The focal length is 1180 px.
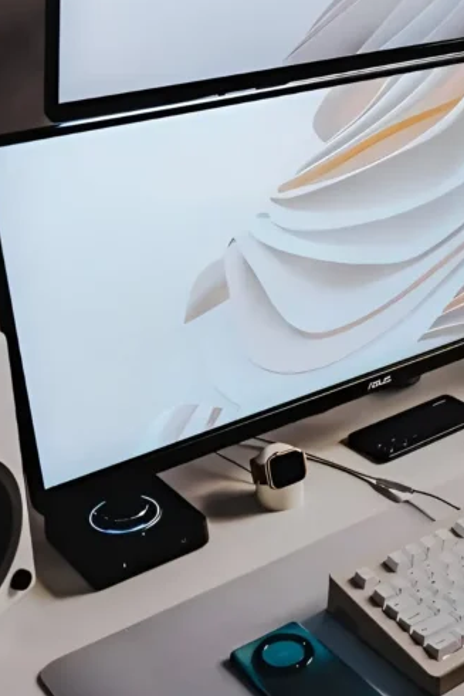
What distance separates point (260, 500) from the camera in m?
1.23

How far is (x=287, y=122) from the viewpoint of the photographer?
3.92 ft

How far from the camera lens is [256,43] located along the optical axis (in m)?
1.29

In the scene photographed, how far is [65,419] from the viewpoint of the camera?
1.09 m

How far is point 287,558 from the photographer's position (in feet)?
3.73

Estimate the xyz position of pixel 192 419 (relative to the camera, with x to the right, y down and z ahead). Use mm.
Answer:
(-39, 71, 1178)

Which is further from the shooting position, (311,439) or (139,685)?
(311,439)

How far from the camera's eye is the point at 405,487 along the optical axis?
1239mm

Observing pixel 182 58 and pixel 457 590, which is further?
pixel 182 58

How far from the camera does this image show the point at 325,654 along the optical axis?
984 mm

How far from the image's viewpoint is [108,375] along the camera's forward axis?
1.11 meters

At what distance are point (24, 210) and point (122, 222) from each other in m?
0.10

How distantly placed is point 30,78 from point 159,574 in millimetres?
566

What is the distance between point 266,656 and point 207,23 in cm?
65

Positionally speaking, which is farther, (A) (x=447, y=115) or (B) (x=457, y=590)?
(A) (x=447, y=115)

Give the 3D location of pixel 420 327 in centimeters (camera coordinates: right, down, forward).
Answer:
(22, -2, 134)

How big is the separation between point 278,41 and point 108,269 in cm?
38

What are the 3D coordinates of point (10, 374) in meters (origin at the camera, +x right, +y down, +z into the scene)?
(-0.19, 0.02, 1.04)

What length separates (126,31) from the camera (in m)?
1.18

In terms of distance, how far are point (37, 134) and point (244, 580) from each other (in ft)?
1.46
